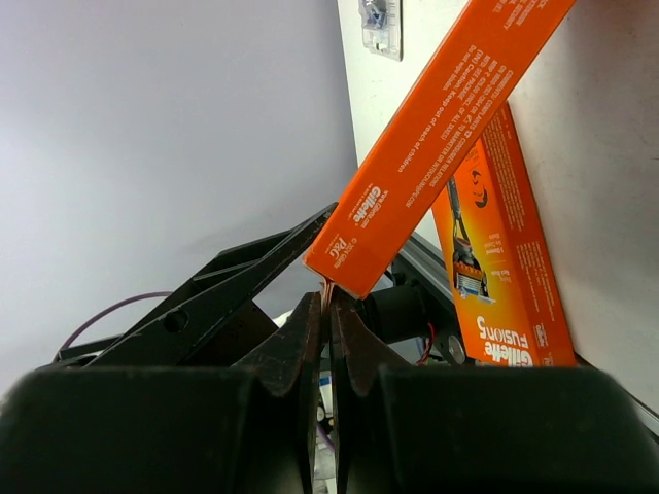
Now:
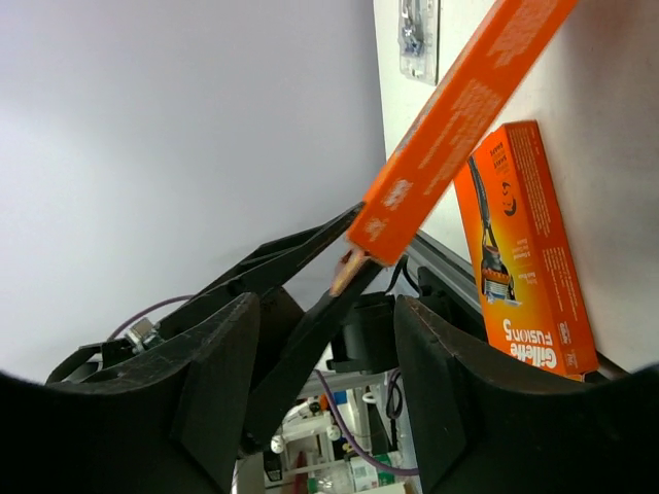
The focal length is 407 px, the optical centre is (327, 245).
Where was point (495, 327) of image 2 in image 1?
[469, 323]
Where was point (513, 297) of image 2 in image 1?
[486, 294]
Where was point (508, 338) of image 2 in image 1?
[482, 335]
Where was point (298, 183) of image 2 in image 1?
[263, 168]
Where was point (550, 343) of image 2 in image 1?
[525, 345]
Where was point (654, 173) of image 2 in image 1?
[638, 163]
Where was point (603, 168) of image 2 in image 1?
[582, 156]
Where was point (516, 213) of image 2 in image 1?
[487, 205]
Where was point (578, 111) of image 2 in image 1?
[553, 91]
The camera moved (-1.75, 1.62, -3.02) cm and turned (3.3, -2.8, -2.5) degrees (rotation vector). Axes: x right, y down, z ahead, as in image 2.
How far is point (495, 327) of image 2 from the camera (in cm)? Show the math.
In image 1: (469, 323)
Lens distortion: small
With the camera's turn undone = (469, 323) rotated by (-3.3, 2.8, 2.5) degrees = (490, 356)
Parallax in y = 356 - 327 = 29 px
Pixels from centre = 356 - 245 = 111 px
Depth = (focal length * move down - pixels from centre * move ahead) / parallax = (407 * 1.62 - 111 * (-3.02)) / 29 = (659.34 - (-335.22)) / 29 = 994.56 / 29 = 34.3 cm
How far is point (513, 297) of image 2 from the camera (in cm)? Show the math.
In image 1: (486, 294)
Lens distortion: small
With the camera's turn undone = (486, 294) rotated by (-3.3, 2.8, 2.5) degrees = (508, 327)
Parallax in y = 327 - 297 = 30 px
Pixels from centre = 327 - 245 = 82 px
Depth = (focal length * move down - pixels from centre * move ahead) / parallax = (407 * 1.62 - 82 * (-3.02)) / 30 = (659.34 - (-247.64)) / 30 = 906.98 / 30 = 30.2 cm
